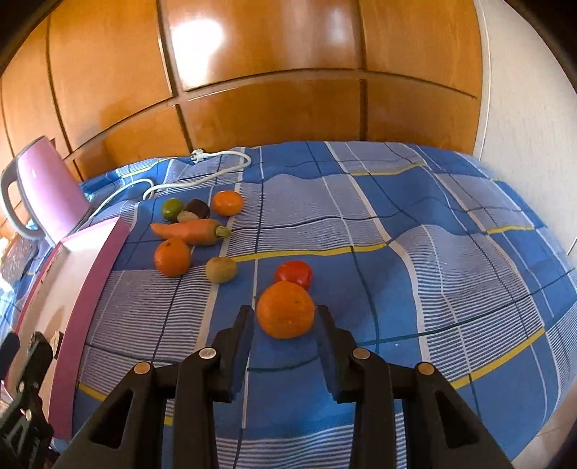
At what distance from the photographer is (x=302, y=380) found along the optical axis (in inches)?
4.96

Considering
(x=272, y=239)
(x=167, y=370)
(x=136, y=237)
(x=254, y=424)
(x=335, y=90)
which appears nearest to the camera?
(x=167, y=370)

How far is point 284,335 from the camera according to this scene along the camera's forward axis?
14.2 centimetres

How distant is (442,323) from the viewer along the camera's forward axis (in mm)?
135

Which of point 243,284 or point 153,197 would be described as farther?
point 153,197

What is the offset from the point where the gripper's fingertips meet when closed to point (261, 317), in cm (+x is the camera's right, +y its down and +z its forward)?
(-1.6, 0.9, 1.8)

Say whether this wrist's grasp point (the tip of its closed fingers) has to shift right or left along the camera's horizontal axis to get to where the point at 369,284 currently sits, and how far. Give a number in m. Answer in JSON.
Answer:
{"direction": "right", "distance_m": 0.069}

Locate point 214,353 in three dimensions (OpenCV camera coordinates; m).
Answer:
(-0.026, 0.037, 0.073)

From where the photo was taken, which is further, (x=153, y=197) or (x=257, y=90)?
(x=257, y=90)

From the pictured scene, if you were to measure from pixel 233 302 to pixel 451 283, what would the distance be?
198mm

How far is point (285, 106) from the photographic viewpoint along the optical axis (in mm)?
388

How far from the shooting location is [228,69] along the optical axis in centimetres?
32.0

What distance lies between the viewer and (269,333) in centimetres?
14.6

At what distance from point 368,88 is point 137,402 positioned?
0.550m

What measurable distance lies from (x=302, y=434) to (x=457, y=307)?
154mm

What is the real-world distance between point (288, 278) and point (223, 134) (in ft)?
1.296

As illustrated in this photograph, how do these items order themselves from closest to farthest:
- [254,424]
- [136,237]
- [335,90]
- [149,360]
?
[254,424]
[149,360]
[136,237]
[335,90]

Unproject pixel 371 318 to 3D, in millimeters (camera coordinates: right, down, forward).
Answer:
(58, 44, 133)

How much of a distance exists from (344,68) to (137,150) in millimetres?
507

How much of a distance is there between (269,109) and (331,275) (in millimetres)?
379

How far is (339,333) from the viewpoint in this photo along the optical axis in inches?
3.55

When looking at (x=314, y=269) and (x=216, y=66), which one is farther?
(x=216, y=66)

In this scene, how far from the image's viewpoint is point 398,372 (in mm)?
68

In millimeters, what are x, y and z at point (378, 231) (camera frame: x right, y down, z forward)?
(102, -22, 224)

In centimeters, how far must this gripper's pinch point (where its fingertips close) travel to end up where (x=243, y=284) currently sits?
7.6

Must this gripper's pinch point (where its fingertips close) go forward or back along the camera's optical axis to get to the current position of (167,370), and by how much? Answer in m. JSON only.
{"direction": "back", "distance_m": 0.062}

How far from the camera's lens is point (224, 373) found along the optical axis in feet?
0.219
